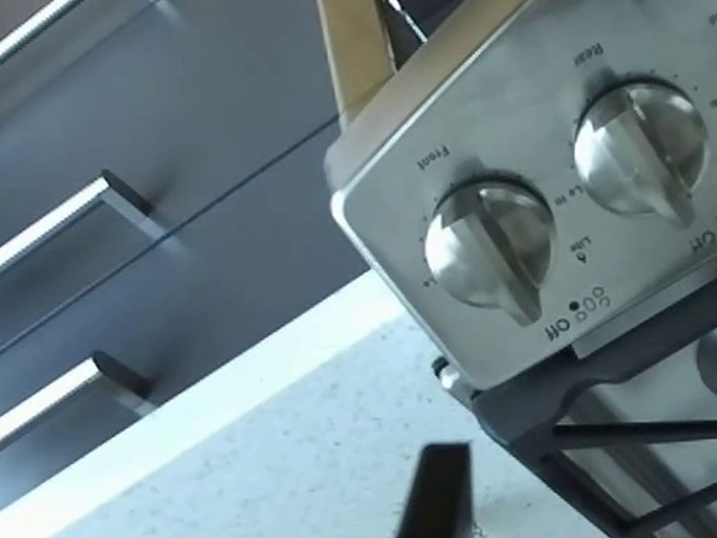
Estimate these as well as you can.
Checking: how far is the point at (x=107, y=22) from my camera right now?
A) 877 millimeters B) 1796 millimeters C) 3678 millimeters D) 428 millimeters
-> A)
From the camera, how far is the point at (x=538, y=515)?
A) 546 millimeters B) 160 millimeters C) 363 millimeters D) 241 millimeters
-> A)
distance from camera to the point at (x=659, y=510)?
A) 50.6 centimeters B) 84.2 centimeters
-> A)
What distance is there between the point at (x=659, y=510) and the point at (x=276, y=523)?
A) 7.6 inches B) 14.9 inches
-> A)
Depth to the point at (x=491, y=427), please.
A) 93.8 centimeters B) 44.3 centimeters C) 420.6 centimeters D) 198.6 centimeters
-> B)
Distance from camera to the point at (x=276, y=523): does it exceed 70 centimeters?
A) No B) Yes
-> A)
